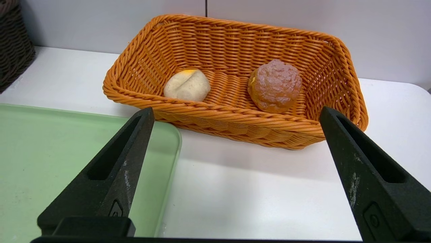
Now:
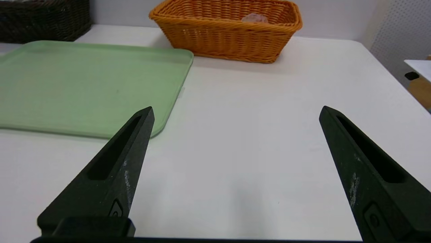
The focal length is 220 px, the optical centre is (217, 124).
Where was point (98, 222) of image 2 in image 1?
on the gripper
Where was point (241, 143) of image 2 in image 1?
out of view
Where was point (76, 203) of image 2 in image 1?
on the gripper
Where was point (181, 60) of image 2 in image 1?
[166, 144]
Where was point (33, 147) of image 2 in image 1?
out of view
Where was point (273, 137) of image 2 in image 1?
out of view
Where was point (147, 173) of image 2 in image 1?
out of view
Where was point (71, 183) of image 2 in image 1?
on the gripper
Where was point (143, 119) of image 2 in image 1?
on the gripper
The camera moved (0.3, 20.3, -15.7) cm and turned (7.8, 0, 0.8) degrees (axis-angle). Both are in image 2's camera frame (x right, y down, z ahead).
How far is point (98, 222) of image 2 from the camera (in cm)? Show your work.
In image 1: it moves with the camera, so can't triangulate
Depth ≈ 6.1 cm
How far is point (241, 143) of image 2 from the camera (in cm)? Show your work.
In image 1: out of view, so can't triangulate
Depth ≈ 28.2 cm
